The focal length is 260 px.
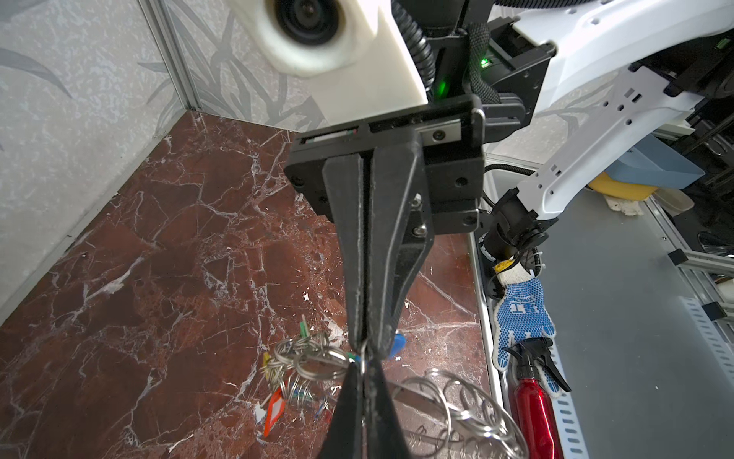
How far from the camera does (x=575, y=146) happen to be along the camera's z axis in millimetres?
346

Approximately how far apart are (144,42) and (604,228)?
1.13m

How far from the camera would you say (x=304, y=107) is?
685 millimetres

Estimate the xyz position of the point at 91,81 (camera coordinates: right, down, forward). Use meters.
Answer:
(-0.490, -0.245, 0.459)

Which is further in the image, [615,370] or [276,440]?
[615,370]

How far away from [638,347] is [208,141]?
968 mm

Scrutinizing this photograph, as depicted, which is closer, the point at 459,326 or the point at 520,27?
the point at 520,27

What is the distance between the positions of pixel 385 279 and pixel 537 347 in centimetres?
44.9

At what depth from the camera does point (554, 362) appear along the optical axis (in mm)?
435

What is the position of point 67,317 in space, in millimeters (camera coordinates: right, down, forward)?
(-428, 119, 369)

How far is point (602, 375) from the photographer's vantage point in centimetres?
43.7

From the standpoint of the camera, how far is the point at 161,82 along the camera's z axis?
60.7 cm

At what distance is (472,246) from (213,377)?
501 millimetres

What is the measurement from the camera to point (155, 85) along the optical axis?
23.24 inches

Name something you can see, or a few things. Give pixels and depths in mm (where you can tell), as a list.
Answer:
- blue tag (397, 344)
- green tag (303, 329): 399 mm
- red tag (274, 409): 345 mm
- keyring (457, 412)

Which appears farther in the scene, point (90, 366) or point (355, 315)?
point (90, 366)

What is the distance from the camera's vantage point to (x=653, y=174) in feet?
1.91

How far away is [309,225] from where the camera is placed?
1.697ft
